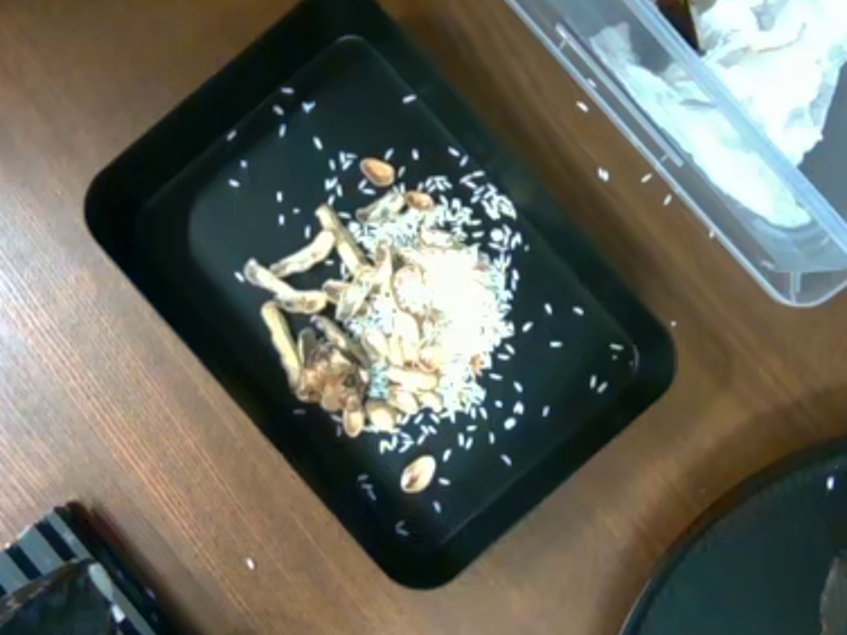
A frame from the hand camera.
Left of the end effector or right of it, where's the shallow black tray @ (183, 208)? Left
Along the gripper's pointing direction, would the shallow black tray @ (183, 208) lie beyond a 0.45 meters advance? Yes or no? No
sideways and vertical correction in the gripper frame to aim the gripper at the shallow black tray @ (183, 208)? Left: 0.161 meters, down: 0.042 meters
